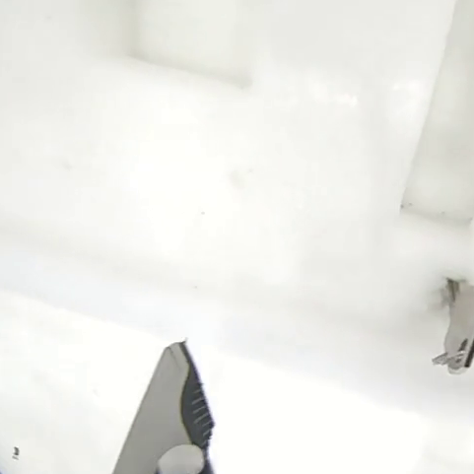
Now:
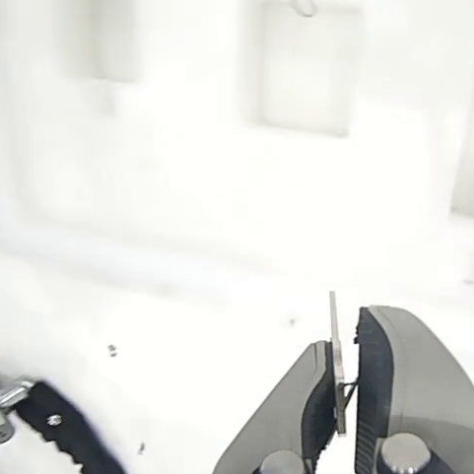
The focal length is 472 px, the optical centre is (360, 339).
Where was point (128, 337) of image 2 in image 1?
out of view
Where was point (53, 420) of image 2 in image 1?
out of view
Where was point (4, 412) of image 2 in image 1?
out of view
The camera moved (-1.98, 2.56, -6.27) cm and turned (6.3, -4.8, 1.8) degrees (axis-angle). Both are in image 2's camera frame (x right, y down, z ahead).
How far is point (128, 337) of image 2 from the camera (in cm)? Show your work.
Match in image 1: out of view, so can't triangulate
Depth ≈ 31.1 cm
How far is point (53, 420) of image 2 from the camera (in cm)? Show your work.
Match in image 1: out of view, so can't triangulate
Depth ≈ 34.1 cm
